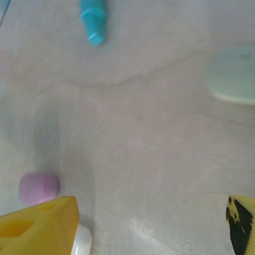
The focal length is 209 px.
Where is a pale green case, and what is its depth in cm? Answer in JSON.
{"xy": [248, 74], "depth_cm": 14.7}
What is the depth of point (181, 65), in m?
0.21
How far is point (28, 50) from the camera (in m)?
0.39
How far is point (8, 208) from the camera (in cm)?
32.9
